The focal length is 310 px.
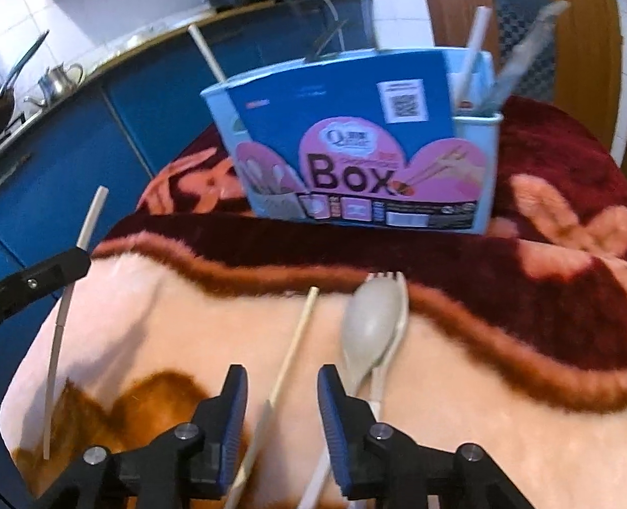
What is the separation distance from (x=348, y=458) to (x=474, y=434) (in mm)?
78

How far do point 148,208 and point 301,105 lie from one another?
0.934ft

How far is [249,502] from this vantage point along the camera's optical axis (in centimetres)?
10.3

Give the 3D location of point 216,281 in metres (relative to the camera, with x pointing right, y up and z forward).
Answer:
(-0.066, -0.018, 0.204)

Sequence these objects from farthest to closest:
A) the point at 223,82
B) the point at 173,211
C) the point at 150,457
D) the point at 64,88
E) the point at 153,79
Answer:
the point at 64,88 > the point at 153,79 > the point at 173,211 > the point at 223,82 > the point at 150,457

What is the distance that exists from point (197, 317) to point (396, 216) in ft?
0.47

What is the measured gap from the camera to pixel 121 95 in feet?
1.75

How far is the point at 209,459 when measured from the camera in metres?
0.06

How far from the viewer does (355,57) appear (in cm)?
12.5

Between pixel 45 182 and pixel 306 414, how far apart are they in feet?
2.27

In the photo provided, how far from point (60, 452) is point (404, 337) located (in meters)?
0.24

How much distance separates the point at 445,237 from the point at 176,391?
19.0cm

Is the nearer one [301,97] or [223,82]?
[301,97]

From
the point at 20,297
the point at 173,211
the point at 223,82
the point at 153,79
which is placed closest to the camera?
the point at 20,297

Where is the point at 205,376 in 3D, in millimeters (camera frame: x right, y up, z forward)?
(-60, -68, 155)

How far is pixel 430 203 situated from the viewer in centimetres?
17.9

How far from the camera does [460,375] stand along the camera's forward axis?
127mm

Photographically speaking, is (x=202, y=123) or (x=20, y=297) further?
(x=202, y=123)

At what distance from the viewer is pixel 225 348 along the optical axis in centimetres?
16.5

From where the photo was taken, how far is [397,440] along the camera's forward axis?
70 mm

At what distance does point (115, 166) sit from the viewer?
58.9 cm

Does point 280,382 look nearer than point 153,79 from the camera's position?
Yes

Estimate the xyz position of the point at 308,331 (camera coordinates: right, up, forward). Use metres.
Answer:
(-0.002, -0.041, 0.162)
